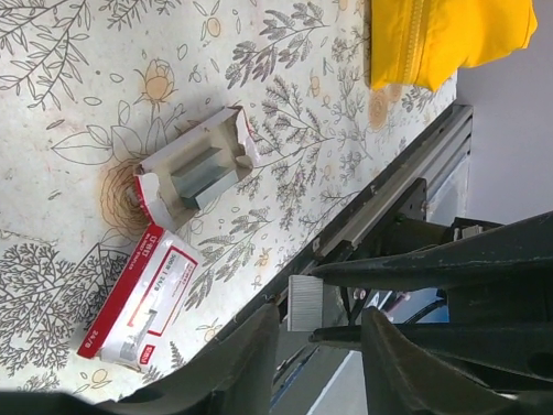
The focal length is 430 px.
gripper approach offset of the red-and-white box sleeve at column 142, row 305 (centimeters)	3.1
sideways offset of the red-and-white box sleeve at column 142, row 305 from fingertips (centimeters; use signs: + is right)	-8.4
